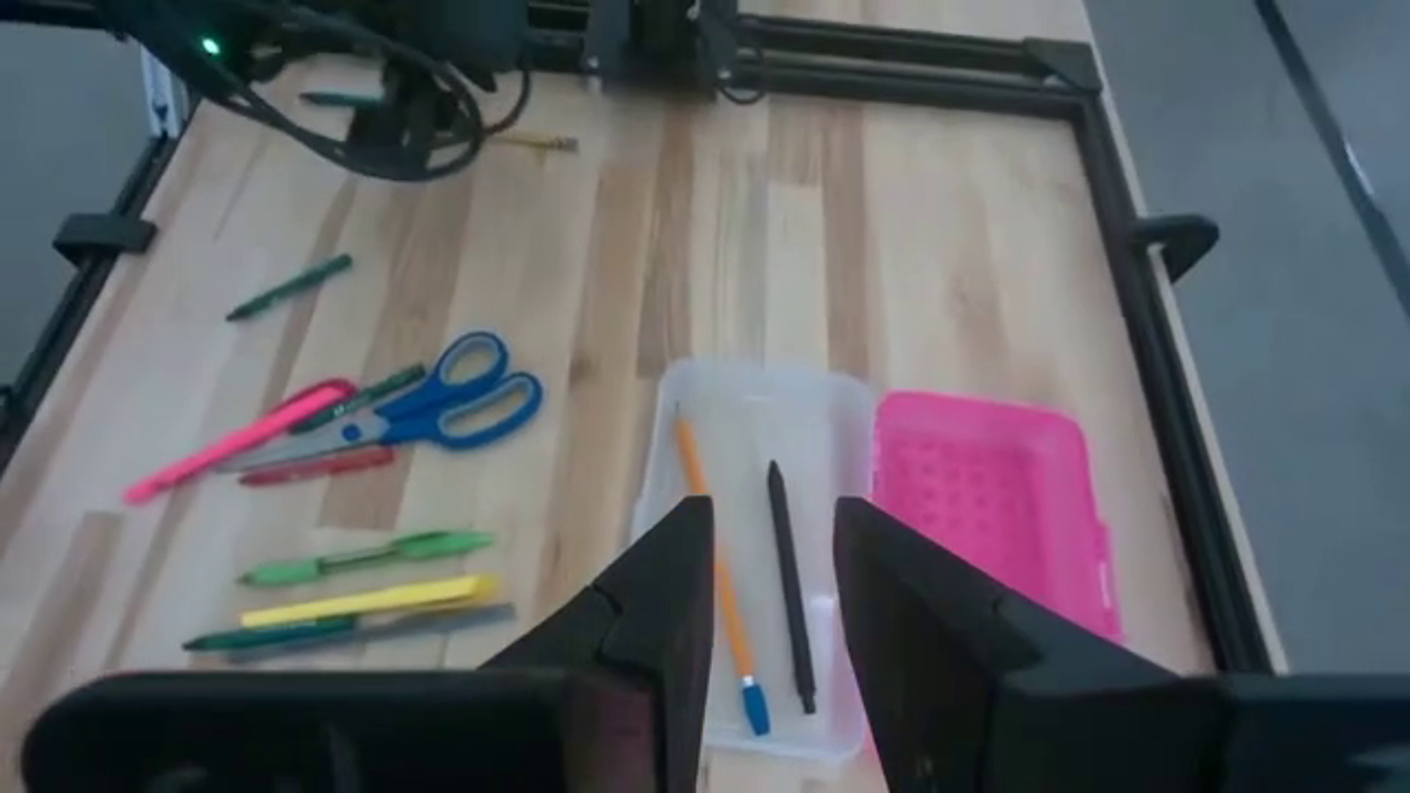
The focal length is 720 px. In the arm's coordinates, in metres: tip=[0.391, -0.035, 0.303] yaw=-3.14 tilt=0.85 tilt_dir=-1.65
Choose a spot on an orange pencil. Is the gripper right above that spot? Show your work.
Orange pencil: pixel (756, 705)
Spot straight below the gripper: (670, 709)
Gap right in the image: about 0.046 m
Gap up in the image: about 0.001 m
Image right, in the arm's axes = (cos(yaw), sin(yaw)) = (cos(-3.14), sin(-3.14)) = (-1.000, -0.002)
Image up, in the arm's axes = (-sin(yaw), cos(yaw)) = (0.002, -1.000)
Move = gap right * image right + gap up * image up = 0.046 * (-1.000, -0.002) + 0.001 * (0.002, -1.000) = (-0.046, -0.001) m
New position = tip + move = (0.391, -0.035) + (-0.046, -0.001) = (0.345, -0.036) m
Distance to move = sqrt((-0.046)^2 + (-0.001)^2) = 0.046 m
Lined up (within 0.02 m)? 0.046 >= 0.02, so no
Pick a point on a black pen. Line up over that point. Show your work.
Black pen: pixel (805, 681)
Spot straight below the gripper: (670, 709)
Gap right in the image: about 0.073 m
Gap up in the image: about 0.014 m
Image right, in the arm's axes = (cos(yaw), sin(yaw)) = (cos(-3.14), sin(-3.14)) = (-1.000, -0.002)
Image up, in the arm's axes = (-sin(yaw), cos(yaw)) = (0.002, -1.000)
Move = gap right * image right + gap up * image up = 0.073 * (-1.000, -0.002) + 0.014 * (0.002, -1.000) = (-0.073, -0.014) m
New position = tip + move = (0.391, -0.035) + (-0.073, -0.014) = (0.318, -0.049) m
Distance to move = sqrt((-0.073)^2 + (-0.014)^2) = 0.074 m
Already lined up (within 0.02 m)? 0.074 >= 0.02, so no
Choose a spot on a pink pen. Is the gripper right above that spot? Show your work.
Pink pen: pixel (311, 399)
Spot straight below the gripper: (670, 709)
Gap right in the image: about -0.229 m
Gap up in the image: about 0.173 m
Image right, in the arm's axes = (cos(yaw), sin(yaw)) = (cos(-3.14), sin(-3.14)) = (-1.000, -0.002)
Image up, in the arm's axes = (-sin(yaw), cos(yaw)) = (0.002, -1.000)
Move = gap right * image right + gap up * image up = -0.229 * (-1.000, -0.002) + 0.173 * (0.002, -1.000) = (0.229, -0.173) m
New position = tip + move = (0.391, -0.035) + (0.229, -0.173) = (0.620, -0.208) m
Distance to move = sqrt(0.229^2 + (-0.173)^2) = 0.287 m
Lined up (within 0.02 m)? 0.287 >= 0.02, so no
